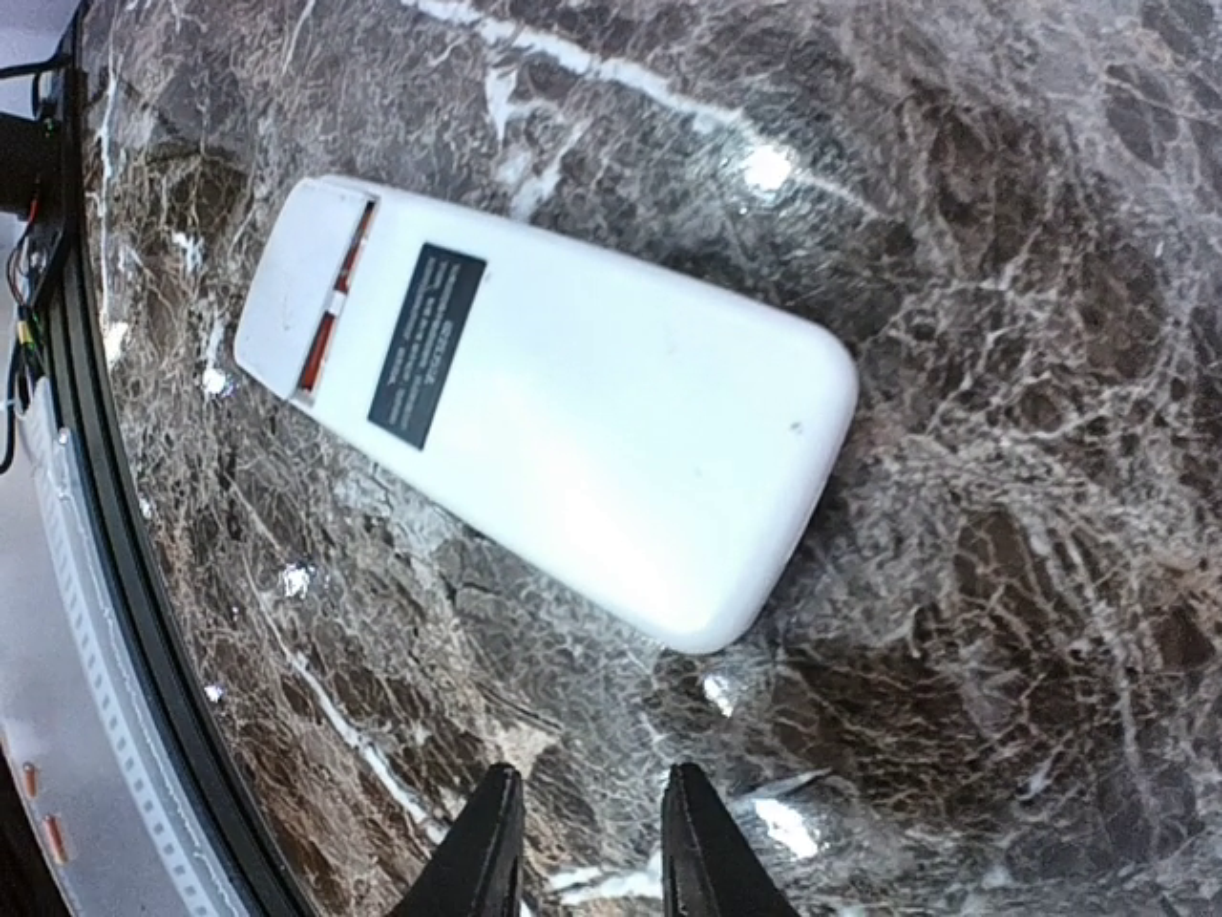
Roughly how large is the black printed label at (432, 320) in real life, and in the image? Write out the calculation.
Real span ~ 3.6 cm
Edge pixels: (395, 432), (455, 253)
Apparent span = sqrt((455 - 395)**2 + (432 - 253)**2) = 189 px
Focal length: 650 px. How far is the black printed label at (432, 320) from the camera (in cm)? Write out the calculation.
Distance = focal length * real span / apparent span = 650 * 3.6 / 189 = 12.4 cm
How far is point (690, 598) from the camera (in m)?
0.095
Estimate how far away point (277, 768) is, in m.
0.175
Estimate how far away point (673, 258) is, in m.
0.114
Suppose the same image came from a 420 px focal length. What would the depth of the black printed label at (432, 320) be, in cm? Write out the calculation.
Distance = focal length * real span / apparent span = 420 * 3.6 / 189 = 8.0 cm
